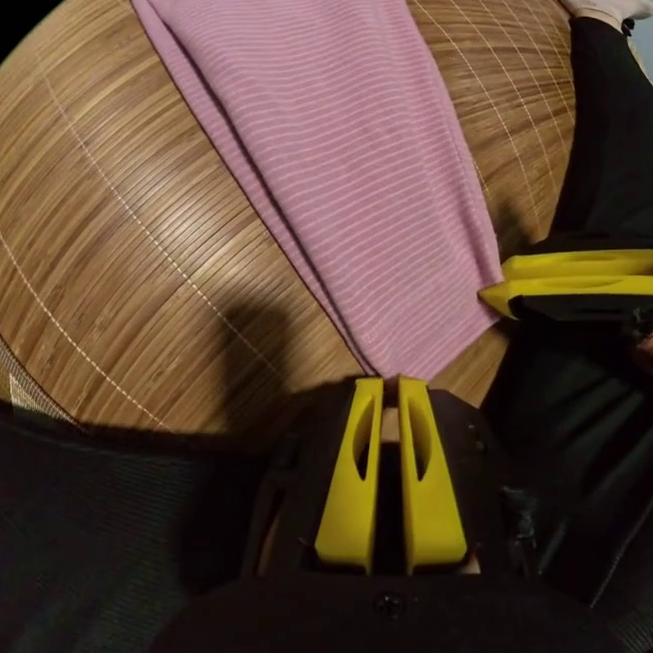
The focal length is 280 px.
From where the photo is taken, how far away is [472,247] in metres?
0.25

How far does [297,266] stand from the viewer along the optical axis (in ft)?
0.69

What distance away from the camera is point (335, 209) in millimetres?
205

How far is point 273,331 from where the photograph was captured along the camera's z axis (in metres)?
0.21

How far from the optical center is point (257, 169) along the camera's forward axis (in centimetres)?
18.6

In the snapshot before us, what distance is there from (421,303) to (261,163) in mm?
173

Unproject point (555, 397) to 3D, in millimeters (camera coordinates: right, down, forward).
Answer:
(252, 69, 238)

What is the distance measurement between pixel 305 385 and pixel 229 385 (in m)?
0.06

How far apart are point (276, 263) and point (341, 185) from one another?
0.07m

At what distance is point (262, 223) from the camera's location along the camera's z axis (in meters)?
0.20

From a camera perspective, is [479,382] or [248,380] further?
[479,382]

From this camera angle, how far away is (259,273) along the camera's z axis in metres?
0.20

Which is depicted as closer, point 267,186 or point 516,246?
point 267,186

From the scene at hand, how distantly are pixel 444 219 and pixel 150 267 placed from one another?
23.9 cm

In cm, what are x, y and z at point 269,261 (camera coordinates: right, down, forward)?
(-4.2, -4.8, 20.7)

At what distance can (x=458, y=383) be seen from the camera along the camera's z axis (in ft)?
0.98

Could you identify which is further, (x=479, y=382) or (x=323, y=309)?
(x=479, y=382)

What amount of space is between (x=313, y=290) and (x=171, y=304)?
0.10 m

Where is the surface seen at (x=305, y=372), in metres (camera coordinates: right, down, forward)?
(-0.018, 0.036, 0.227)

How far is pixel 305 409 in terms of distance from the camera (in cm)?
23.2

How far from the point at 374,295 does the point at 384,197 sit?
8.0cm
